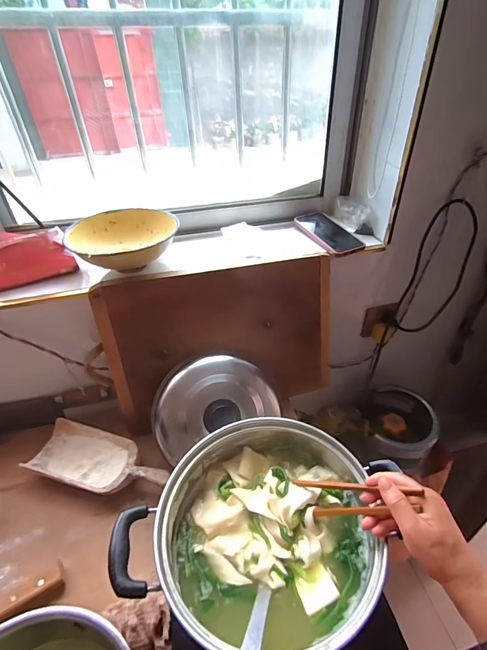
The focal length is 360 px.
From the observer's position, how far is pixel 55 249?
0.65 m

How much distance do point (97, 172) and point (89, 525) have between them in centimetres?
69.4

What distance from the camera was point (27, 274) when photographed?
2.138 ft

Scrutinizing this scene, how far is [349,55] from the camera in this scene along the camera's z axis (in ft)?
2.14

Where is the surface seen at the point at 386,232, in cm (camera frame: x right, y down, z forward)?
(29.6, -19.1, 72.9)

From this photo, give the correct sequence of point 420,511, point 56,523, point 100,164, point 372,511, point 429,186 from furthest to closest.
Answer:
1. point 100,164
2. point 429,186
3. point 56,523
4. point 372,511
5. point 420,511

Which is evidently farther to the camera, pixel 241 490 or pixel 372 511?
pixel 241 490

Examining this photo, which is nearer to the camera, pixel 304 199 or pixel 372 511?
pixel 372 511

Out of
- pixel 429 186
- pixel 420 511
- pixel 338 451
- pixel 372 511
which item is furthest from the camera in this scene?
pixel 429 186

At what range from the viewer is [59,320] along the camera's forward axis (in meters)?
0.73

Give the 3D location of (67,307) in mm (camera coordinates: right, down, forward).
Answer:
(-342, -35, 727)

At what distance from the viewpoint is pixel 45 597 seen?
21.22 inches

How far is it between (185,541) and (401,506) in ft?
0.85

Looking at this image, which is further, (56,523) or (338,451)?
(56,523)

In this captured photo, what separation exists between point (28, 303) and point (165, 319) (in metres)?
0.26

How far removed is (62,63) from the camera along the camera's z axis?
26.48 inches

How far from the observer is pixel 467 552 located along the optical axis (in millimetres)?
317

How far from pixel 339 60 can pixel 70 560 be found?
96.6cm

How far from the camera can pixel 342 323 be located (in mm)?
952

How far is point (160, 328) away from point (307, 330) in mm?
289

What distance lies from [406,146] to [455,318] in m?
0.53

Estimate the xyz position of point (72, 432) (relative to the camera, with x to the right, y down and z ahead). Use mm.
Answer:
(-328, 206, 724)

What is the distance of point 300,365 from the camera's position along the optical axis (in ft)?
2.46
